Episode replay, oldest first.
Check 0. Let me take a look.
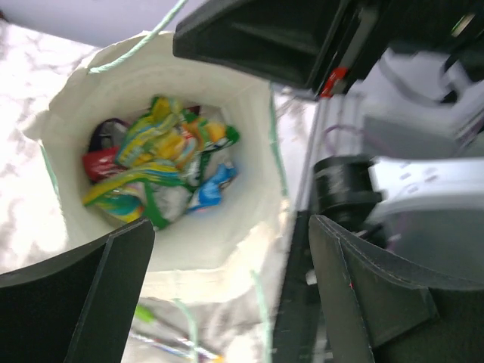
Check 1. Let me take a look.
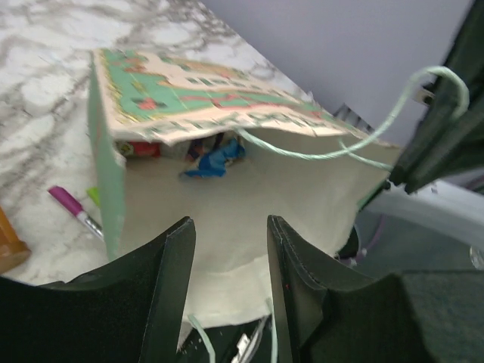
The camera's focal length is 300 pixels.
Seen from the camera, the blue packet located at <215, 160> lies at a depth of 389 millimeters.
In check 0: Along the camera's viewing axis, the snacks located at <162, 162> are 385 millimeters out.
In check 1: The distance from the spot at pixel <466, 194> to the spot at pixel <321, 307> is 409 millimeters.
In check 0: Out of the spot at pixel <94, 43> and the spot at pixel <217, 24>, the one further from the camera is the spot at pixel <94, 43>.
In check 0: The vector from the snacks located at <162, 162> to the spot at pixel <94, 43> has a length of 446 millimeters.
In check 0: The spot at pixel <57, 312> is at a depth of 71 millimeters.
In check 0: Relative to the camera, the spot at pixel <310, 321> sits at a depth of 397 millimeters.
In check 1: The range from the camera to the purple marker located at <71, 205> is 319 millimeters.
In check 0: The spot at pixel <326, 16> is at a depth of 148 millimeters.
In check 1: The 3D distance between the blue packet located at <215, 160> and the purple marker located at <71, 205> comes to 174 millimeters.
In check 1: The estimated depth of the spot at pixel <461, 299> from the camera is 32 millimeters.
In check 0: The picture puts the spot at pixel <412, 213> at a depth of 489 millimeters.
